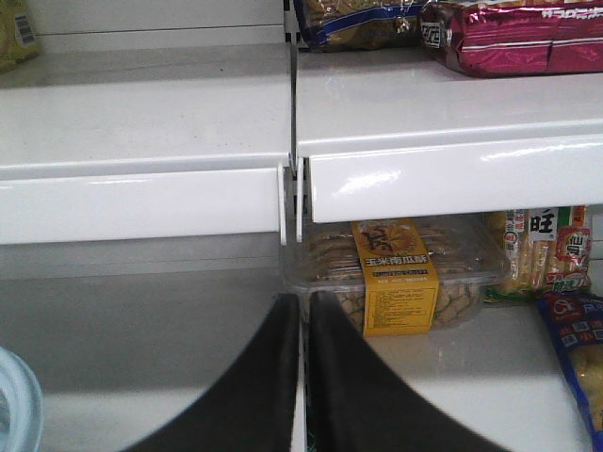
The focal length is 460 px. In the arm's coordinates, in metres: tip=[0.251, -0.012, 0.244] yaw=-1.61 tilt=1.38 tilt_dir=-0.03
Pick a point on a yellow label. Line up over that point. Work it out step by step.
Yellow label: at (396, 273)
Where the gripper would land: below the picture
Error right in the picture: about 0.085 m
Error up in the picture: about 0.282 m
Picture right, in the arm's axes = (cos(yaw), sin(yaw)) = (cos(-1.61), sin(-1.61)) = (-0.039, -0.999)
Picture up, in the arm's axes = (-sin(yaw), cos(yaw)) = (0.999, -0.039)
Move = error right * picture right + error up * picture up = 0.085 * (-0.039, -0.999) + 0.282 * (0.999, -0.039) = (0.278, -0.096) m
Goal = tip + move = (0.251, -0.012) + (0.278, -0.096) = (0.529, -0.108) m
Distance to move = sqrt(0.278^2 + (-0.096)^2) = 0.294 m
Already lined up (within 0.02 m)? 0.294 >= 0.02, so no
